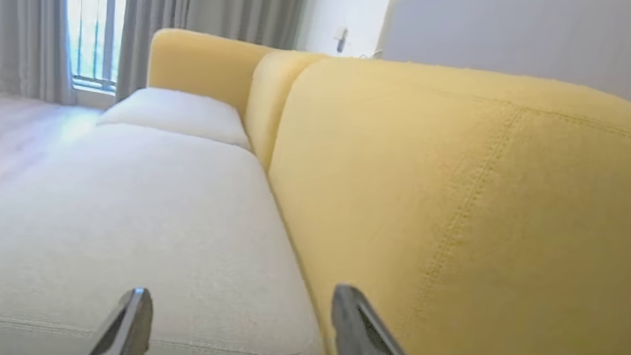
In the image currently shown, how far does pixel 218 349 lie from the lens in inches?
18.81

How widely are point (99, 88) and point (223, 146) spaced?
8.333 feet

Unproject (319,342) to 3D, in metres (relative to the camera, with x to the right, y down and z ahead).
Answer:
(0.007, 0.212, 0.558)

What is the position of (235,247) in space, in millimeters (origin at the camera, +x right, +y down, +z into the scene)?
(-126, 108, 696)

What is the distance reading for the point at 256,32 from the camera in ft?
11.27

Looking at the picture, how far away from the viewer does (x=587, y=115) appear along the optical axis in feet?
1.54

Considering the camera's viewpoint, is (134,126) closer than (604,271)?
No

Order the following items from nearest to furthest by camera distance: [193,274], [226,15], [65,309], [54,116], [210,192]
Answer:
[65,309] < [193,274] < [210,192] < [54,116] < [226,15]

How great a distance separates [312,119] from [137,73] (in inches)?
105.87

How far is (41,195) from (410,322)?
0.60 meters

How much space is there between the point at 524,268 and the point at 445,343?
4.18 inches

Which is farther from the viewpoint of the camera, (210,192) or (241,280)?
(210,192)

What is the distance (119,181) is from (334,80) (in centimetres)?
51.6

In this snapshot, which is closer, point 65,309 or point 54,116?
point 65,309

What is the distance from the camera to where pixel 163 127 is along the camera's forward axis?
1.51 m

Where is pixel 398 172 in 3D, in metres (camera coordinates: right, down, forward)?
(0.095, -0.003, 0.556)

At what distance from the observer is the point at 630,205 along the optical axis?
0.46 metres

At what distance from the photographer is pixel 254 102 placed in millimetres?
2147

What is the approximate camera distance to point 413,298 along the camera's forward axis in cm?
47.9

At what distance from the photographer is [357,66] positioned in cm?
105.2

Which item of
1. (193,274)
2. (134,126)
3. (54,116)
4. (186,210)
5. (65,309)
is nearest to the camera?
(65,309)

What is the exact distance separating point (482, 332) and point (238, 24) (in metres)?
3.25

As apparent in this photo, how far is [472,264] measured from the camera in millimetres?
454
